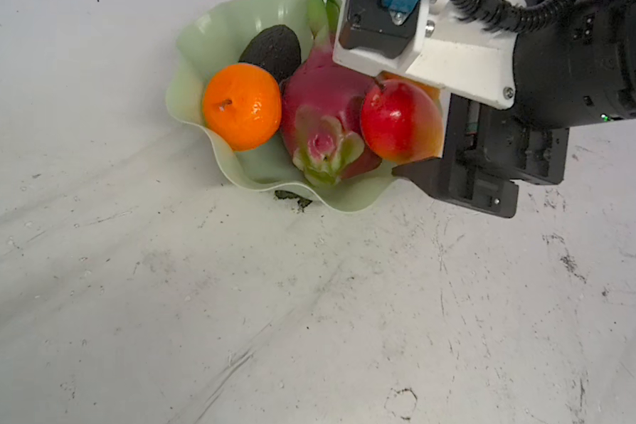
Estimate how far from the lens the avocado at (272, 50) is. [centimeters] 40
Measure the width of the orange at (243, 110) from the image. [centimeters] 6
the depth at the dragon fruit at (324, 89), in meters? 0.35
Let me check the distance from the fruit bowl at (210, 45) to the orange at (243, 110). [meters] 0.10
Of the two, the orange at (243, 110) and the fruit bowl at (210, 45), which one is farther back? fruit bowl
